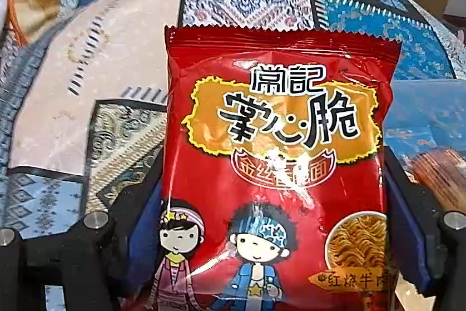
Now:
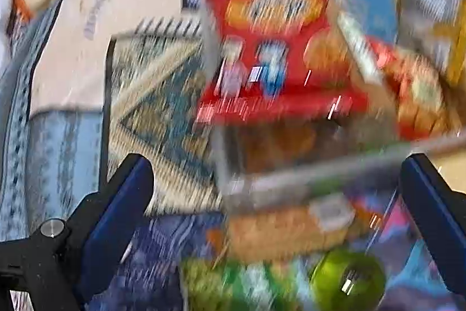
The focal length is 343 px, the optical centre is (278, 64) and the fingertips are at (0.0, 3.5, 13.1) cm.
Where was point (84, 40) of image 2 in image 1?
[69, 97]
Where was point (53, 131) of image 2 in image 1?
[31, 191]
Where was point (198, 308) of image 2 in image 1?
out of view
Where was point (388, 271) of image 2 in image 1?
out of view
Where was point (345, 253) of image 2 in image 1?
out of view
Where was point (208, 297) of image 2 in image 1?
out of view
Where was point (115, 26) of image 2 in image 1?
[101, 87]
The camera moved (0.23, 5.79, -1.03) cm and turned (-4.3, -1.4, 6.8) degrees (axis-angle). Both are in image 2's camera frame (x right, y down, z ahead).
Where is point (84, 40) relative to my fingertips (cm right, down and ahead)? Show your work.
Same point in image 1: (69, 97)
Lens distortion: too large to triangulate
Depth: about 30.7 cm
Right of the camera: about -19.6 cm
Down from the camera: about -2.4 cm
From the fingertips = (right, down, depth) - fingertips = (-19.6, -2.4, 30.7) - (0.0, 3.5, 13.1) = (-19.6, -5.9, 17.6) cm
Between the fingers? no
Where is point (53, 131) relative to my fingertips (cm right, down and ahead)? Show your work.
Same point in image 1: (31, 191)
Lens distortion: too large to triangulate
Depth: about 24.6 cm
Right of the camera: about -19.4 cm
Down from the camera: about 5.8 cm
From the fingertips = (right, down, depth) - fingertips = (-19.4, 5.8, 24.6) - (0.0, 3.5, 13.1) = (-19.4, 2.3, 11.5) cm
Between the fingers? no
